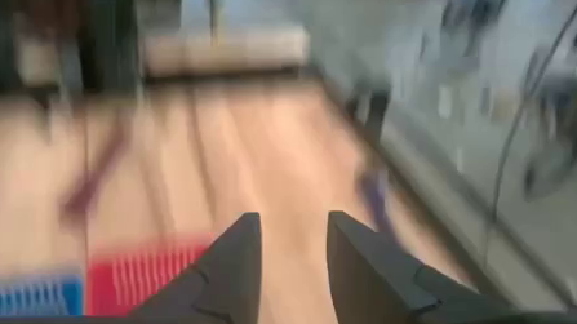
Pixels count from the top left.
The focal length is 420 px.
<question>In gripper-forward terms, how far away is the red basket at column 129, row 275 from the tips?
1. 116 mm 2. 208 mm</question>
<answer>2</answer>
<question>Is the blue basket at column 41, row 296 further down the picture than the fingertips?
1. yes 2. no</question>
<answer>1</answer>
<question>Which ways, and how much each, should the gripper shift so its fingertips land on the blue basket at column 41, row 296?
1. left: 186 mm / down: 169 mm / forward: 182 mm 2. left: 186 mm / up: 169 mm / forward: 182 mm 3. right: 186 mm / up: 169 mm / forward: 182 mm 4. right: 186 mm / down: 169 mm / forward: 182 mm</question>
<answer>1</answer>
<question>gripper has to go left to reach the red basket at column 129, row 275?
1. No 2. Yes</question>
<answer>2</answer>
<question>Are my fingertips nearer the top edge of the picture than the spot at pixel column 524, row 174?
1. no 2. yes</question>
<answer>1</answer>
